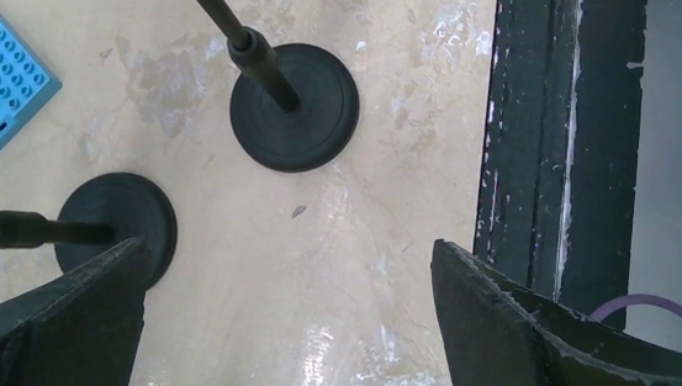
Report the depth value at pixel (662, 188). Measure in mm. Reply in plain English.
Along the camera's viewing axis, pixel (662, 188) is 399 millimeters out.
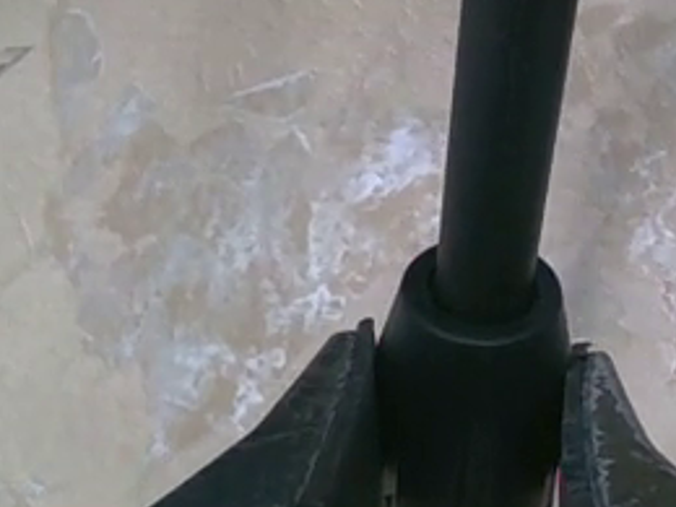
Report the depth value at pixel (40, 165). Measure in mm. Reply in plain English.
Along the camera's viewing axis, pixel (40, 165) is 299 millimeters out.
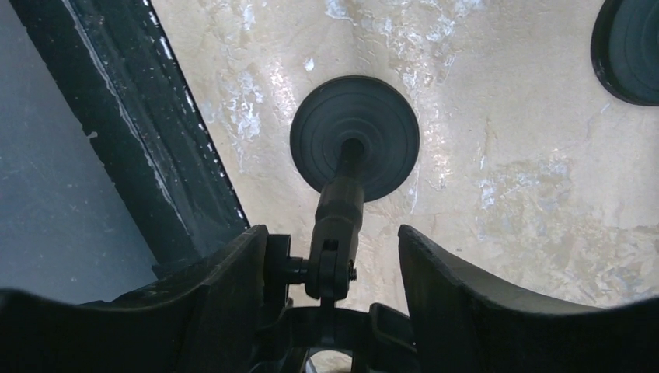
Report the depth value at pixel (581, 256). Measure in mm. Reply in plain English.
Along the camera's viewing axis, pixel (581, 256) is 316 millimeters out.
